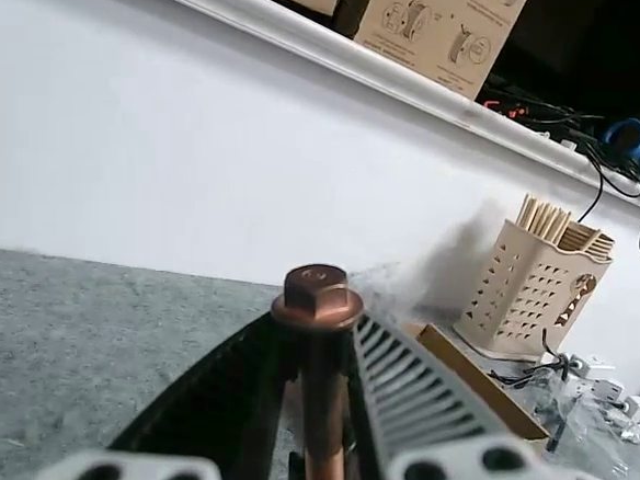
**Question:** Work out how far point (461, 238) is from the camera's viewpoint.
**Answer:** Roughly 63.9 centimetres

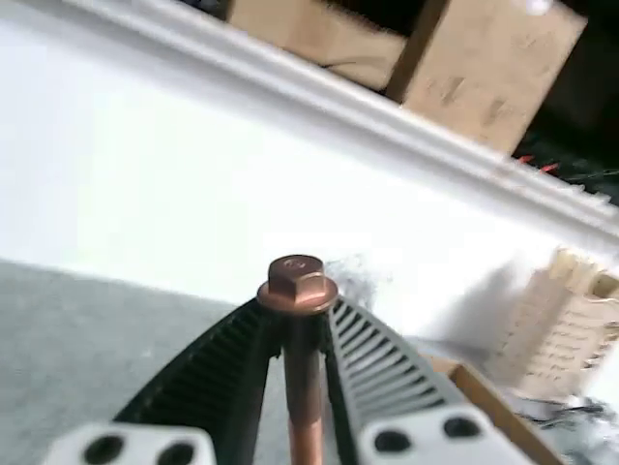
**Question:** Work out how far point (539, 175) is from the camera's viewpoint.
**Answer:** Roughly 54.5 centimetres

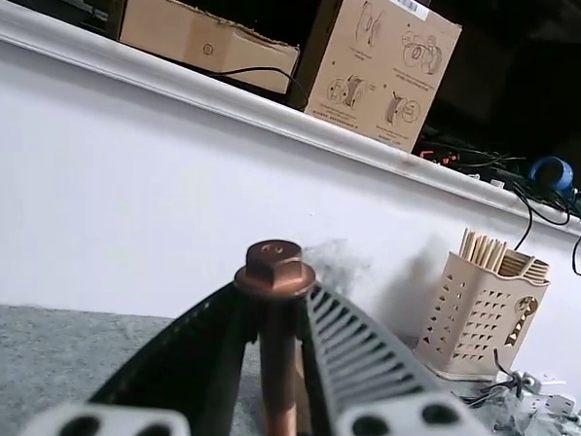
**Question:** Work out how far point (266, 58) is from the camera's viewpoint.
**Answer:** Roughly 45.8 centimetres

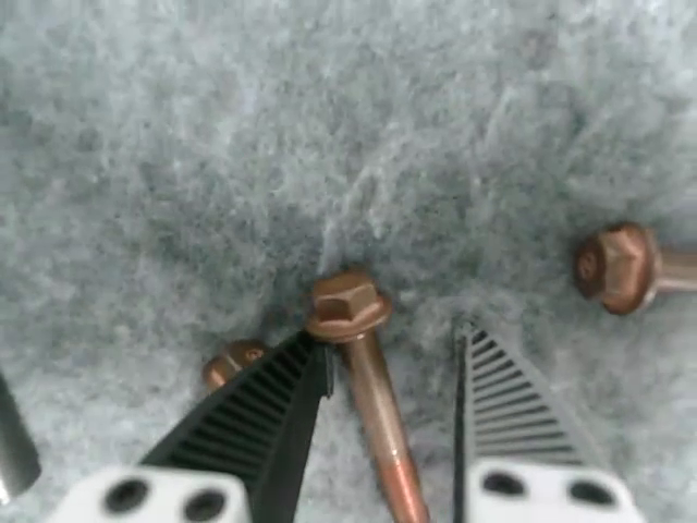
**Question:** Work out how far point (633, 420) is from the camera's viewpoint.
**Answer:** Roughly 11.9 centimetres

